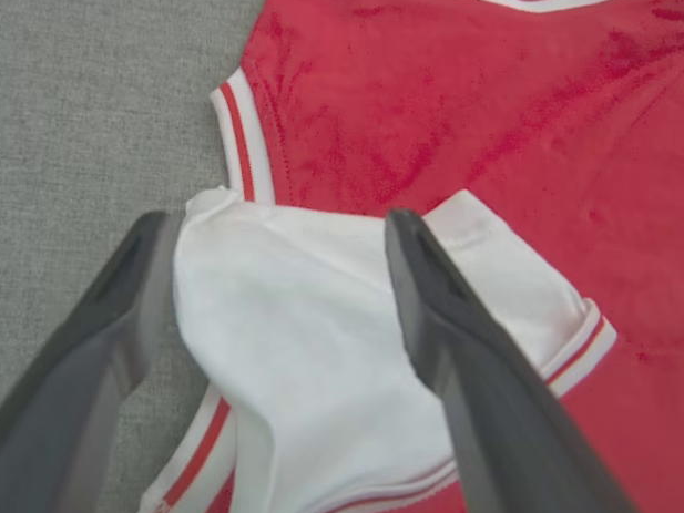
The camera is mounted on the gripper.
What's the camera depth reading for the folded white sleeve at (302, 318)? In centimetres, please.
16 centimeters
I need the depth offset of point (327, 65) relative to point (347, 255), please. In centimetres, please.
4 centimeters
Estimate depth: point (152, 125). In centimetres, please.
18 centimeters
how far away is point (472, 68) from the camera in this shot
In centimetres, please.
22 centimeters
how far point (342, 284) from point (456, 322)
In centimetres, please.
8 centimeters
What's the distance between the folded white sleeve at (302, 318) and point (327, 65)? In centimetres, please.
10 centimeters
What's the depth of point (618, 44) in this frame? In centimetres, please.
24 centimeters
Guess how far point (456, 322) is from the lens. In centimetres, please.
8 centimeters
